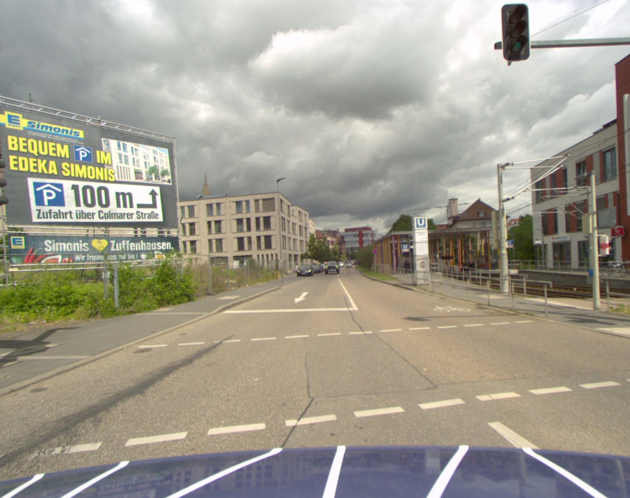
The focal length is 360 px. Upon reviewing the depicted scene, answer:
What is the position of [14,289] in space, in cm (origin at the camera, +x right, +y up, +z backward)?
(-900, -127, -1162)

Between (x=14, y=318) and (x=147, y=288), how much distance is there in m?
3.65

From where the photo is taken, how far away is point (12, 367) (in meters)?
6.55

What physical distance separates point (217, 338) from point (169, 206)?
10613mm

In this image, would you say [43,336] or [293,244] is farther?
[293,244]

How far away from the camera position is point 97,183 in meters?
15.1

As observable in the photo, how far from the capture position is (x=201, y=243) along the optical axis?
70122mm

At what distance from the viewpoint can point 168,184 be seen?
17416 millimetres

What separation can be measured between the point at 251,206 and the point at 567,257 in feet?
170

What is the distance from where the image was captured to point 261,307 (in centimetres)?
1420

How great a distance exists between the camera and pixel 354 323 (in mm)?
9715

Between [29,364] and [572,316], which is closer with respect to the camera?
[29,364]

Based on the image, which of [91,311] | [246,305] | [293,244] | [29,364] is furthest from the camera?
[293,244]

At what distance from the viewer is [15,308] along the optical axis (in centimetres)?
1155

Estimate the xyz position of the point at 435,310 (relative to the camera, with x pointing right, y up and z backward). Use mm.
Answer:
(4201, -2124, -12113)

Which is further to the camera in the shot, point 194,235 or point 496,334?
point 194,235

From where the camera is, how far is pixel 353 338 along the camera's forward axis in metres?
7.99

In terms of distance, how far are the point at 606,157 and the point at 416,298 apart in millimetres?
27415

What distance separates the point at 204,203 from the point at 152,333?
6384cm

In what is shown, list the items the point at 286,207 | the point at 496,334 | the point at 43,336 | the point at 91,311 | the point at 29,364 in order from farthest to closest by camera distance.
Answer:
1. the point at 286,207
2. the point at 91,311
3. the point at 43,336
4. the point at 496,334
5. the point at 29,364

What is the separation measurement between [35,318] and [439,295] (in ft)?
50.2

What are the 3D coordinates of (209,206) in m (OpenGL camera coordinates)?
(-19.46, 7.72, -69.99)

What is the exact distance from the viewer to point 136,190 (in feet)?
52.9
